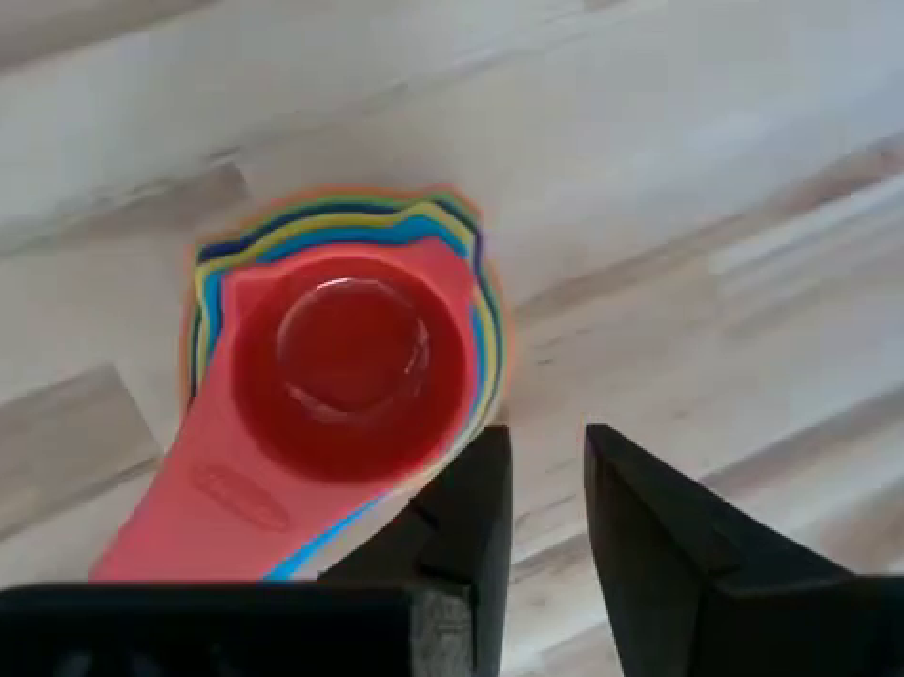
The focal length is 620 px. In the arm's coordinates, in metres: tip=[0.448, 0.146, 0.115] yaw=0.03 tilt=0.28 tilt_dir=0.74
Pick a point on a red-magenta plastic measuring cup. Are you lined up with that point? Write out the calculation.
Red-magenta plastic measuring cup: pixel (328, 409)
Where the gripper would land: (493, 383)
Gap right in the picture ≈ -0.041 m
Gap up in the picture ≈ -0.005 m
Picture right, in the arm's axes = (cos(yaw), sin(yaw)) = (cos(0.03), sin(0.03)) = (1.000, 0.030)
Picture up, in the arm's axes = (-sin(yaw), cos(yaw)) = (-0.030, 1.000)
Move = gap right × picture right + gap up × picture up = -0.041 × (1.000, 0.030) + (-0.005) × (-0.030, 1.000) = (-0.041, -0.006) m
Target = tip + move = (0.448, 0.146) + (-0.041, -0.006) = (0.407, 0.140) m
Distance to move = √((-0.041)² + (-0.006)²) = 0.041 m
Lined up (within 0.02 m)? 0.041 ≥ 0.02, so no
